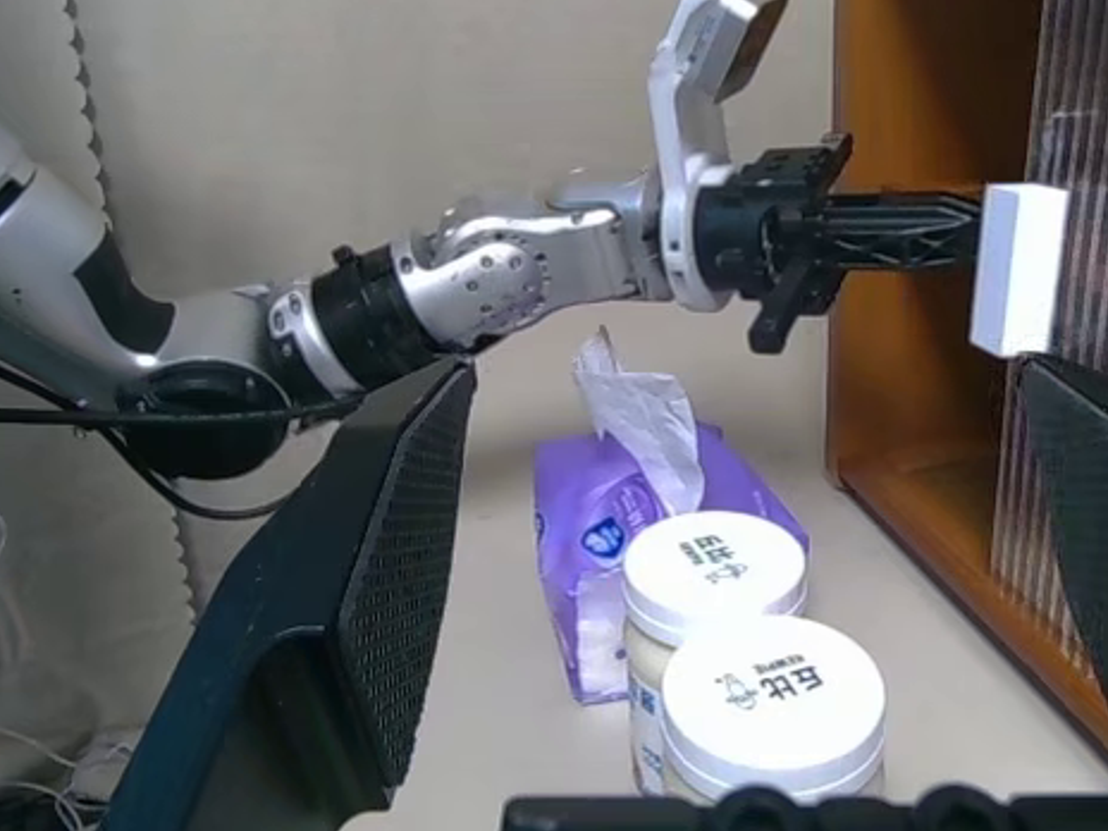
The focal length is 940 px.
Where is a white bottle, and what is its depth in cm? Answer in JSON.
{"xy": [770, 698], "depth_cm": 22.1}
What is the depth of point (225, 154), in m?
0.923
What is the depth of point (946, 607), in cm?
38.4
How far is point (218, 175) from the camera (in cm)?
92.8
